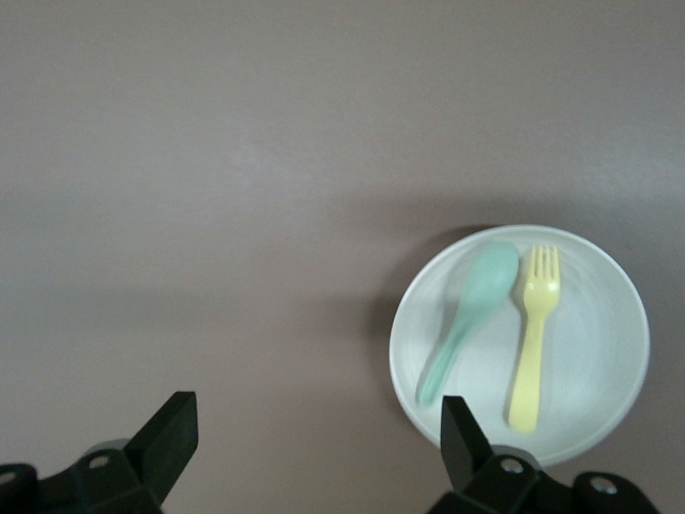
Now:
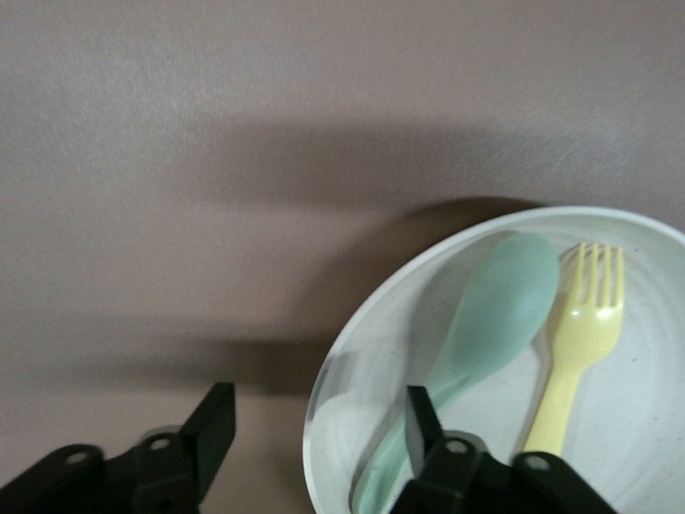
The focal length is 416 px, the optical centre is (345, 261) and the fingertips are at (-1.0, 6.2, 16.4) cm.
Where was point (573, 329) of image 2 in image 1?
[533, 293]
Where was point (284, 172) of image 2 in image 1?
[375, 219]
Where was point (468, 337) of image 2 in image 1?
[472, 297]
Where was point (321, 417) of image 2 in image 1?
[398, 342]
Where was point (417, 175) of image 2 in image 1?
[442, 216]
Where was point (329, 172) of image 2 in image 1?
[397, 218]
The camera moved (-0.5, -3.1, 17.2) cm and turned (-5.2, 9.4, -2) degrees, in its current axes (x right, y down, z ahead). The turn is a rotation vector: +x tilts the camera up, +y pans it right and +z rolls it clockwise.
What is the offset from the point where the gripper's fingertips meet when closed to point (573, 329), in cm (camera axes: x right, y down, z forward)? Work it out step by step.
Match in image 1: (533, 293)
Lens distortion: small
Without the rotation = (533, 293) rotated by (5.2, -9.4, 2) degrees = (455, 259)
Disparity in x = 455 - 573 = -118 px
Pixels from centre = 455 - 345 = 110 px
Depth = (focal length × move right - pixels from centre × move ahead) / disparity = (416 × (-0.5) - 110 × 17.2) / (-118) = (-208 - 1892) / (-118) = -2100 / (-118) = 17.8 cm
Right of the camera = (x - centre x) × depth / focal length = (573 - 345) × 17.8 / 416 = 9.8 cm
Down from the camera = (y - centre y) × depth / focal length = (329 - 261) × 17.8 / 416 = 2.9 cm
From the fingertips = (right, down, depth) - fingertips = (9.8, 2.9, 17.8) - (-1.0, 6.2, 16.4) = (10.8, -3.3, 1.4) cm
Would the fingertips close on that exact spot? no
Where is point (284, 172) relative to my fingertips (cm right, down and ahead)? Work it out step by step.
Match in image 1: (375, 219)
Lens distortion: small
Without the rotation = (375, 219) rotated by (5.2, -9.4, 2) degrees = (309, 180)
Disparity in x = 309 - 284 = 25 px
Pixels from centre = 309 - 345 = -36 px
Depth = (focal length × move right - pixels from centre × move ahead) / disparity = (416 × (-0.5) - (-36) × 17.2) / 25 = (-208 - (-619.2)) / 25 = 411.2 / 25 = 16.4 cm
Right of the camera = (x - centre x) × depth / focal length = (284 - 345) × 16.4 / 416 = -2.4 cm
Down from the camera = (y - centre y) × depth / focal length = (172 - 261) × 16.4 / 416 = -3.5 cm
From the fingertips = (right, down, depth) - fingertips = (-2.4, -3.5, 16.4) - (-1.0, 6.2, 16.4) = (-1.4, -9.7, 0.0) cm
Would the fingertips close on that exact spot? no
